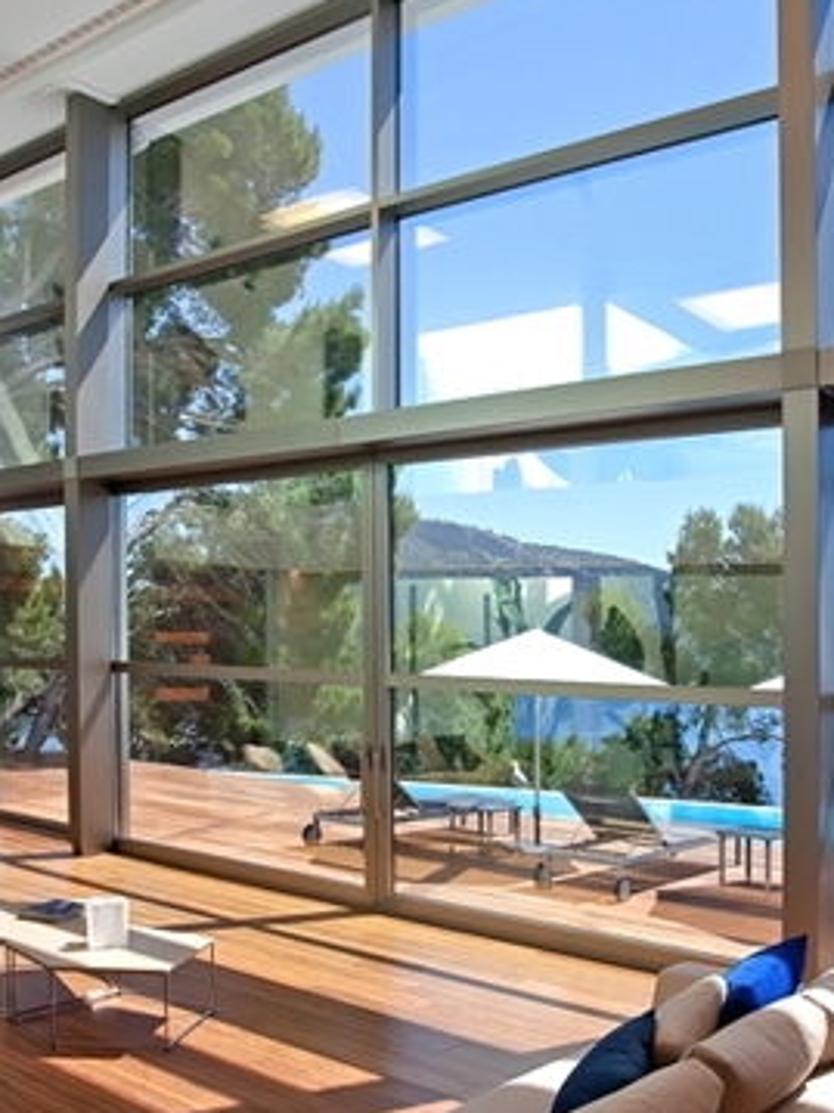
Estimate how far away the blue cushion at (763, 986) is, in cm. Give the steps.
Edges: (805, 936), (720, 1026)
Real size ≈ 33.0 cm
Size in pixels = √((805 − 720)² + (1026 − 936)²) = 124 px
Focal length ≈ 1140 px
Distance from the camera = focal length × real size / size in pixels = 1140 × 33.0 / 124 = 303.4 cm
